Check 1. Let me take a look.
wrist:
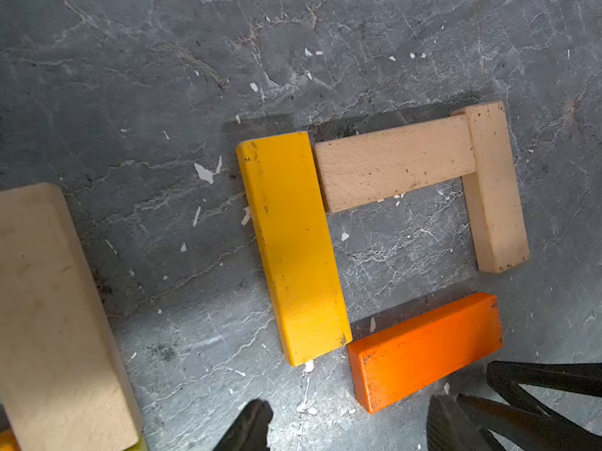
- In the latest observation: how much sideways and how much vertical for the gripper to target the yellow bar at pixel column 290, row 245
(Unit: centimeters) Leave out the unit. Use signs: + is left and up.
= 2.4, 1.5
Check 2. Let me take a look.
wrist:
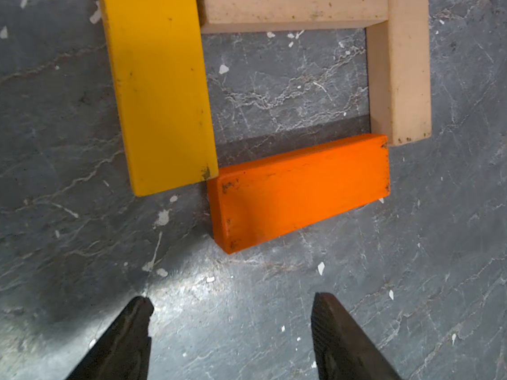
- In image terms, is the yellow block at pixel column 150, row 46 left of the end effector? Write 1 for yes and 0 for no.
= 1
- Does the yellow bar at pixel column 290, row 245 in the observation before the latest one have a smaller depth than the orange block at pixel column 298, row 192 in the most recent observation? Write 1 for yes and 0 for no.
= 0
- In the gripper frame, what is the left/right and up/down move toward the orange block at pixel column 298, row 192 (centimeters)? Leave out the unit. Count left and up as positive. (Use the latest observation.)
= -2.8, 1.7
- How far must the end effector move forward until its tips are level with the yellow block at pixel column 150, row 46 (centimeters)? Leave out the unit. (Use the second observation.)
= 3.5
